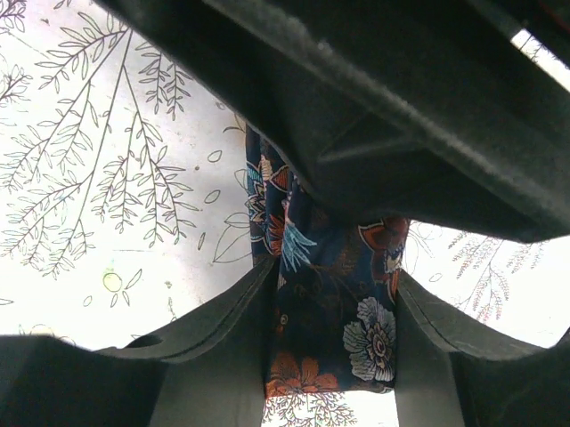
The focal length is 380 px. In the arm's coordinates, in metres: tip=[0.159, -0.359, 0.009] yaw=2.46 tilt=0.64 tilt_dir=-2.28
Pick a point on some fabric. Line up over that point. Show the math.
Fabric: pixel (333, 334)
Spot straight below the gripper: (331, 265)
Error right in the picture ≈ 0.000 m
Error up in the picture ≈ -0.006 m
Picture right, in the arm's axes = (cos(yaw), sin(yaw)) = (cos(2.46), sin(2.46)) = (-0.777, 0.630)
Picture up, in the arm's axes = (-sin(yaw), cos(yaw)) = (-0.630, -0.777)
Move = error right × picture right + error up × picture up = 0.000 × (-0.777, 0.630) + (-0.006) × (-0.630, -0.777) = (0.004, 0.005) m
Goal = tip + move = (0.159, -0.359) + (0.004, 0.005) = (0.163, -0.354) m
Distance to move = √(0.004² + 0.005²) = 0.006 m
Lined up to begin with (within 0.02 m)? 0.006 < 0.02, so yes
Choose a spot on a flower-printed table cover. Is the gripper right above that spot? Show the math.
Flower-printed table cover: pixel (105, 229)
Spot straight below the gripper: (331, 265)
Error right in the picture ≈ -0.090 m
Error up in the picture ≈ 0.014 m
Picture right, in the arm's axes = (cos(yaw), sin(yaw)) = (cos(2.46), sin(2.46)) = (-0.777, 0.630)
Picture up, in the arm's axes = (-sin(yaw), cos(yaw)) = (-0.630, -0.777)
Move = error right × picture right + error up × picture up = -0.090 × (-0.777, 0.630) + 0.014 × (-0.630, -0.777) = (0.061, -0.068) m
Goal = tip + move = (0.159, -0.359) + (0.061, -0.068) = (0.220, -0.427) m
Distance to move = √(0.061² + (-0.068)²) = 0.091 m
Lined up (within 0.02 m)? 0.091 ≥ 0.02, so no
